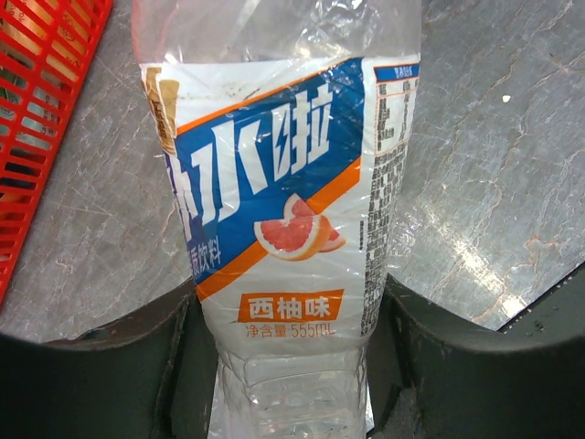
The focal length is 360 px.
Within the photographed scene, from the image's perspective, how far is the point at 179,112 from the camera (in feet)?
0.239

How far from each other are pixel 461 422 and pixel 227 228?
0.193ft

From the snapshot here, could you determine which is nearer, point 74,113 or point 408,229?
point 408,229

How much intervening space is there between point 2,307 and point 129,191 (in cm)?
18.4

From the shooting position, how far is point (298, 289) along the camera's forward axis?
8.7cm

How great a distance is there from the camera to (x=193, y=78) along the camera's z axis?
7.1 centimetres

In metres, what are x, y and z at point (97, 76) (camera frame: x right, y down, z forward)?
(-0.216, -0.155, 0.381)

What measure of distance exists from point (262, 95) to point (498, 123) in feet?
1.055

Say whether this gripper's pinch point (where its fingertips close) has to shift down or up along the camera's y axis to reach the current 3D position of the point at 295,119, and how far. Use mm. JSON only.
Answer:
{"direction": "up", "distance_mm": 40}

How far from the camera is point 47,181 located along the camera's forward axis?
37.8cm

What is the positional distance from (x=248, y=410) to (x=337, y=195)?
7.5 centimetres

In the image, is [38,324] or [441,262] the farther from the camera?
[38,324]

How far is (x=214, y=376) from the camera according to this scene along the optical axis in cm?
12.0

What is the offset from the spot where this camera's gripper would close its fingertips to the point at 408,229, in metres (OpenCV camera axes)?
(0.102, -0.012, 0.176)

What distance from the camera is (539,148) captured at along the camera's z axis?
0.316 m

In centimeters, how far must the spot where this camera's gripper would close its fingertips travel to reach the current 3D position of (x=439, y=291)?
21.5

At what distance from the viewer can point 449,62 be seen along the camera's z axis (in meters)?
0.333

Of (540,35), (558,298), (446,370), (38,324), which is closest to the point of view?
(446,370)

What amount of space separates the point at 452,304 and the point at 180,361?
285mm

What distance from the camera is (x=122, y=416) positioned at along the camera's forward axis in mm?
61

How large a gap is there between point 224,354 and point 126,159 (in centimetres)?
32.5

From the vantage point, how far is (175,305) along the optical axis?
0.094 m

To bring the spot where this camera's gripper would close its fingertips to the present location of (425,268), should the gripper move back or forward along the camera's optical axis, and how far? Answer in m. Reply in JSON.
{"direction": "forward", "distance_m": 0.171}

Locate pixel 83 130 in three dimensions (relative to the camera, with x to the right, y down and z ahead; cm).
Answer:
(-22.8, -9.6, 37.8)

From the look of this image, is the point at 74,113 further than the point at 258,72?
Yes

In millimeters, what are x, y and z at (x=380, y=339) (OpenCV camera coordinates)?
(25, 36, 108)

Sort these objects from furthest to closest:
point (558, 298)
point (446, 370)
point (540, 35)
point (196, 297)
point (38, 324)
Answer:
point (38, 324)
point (540, 35)
point (558, 298)
point (196, 297)
point (446, 370)
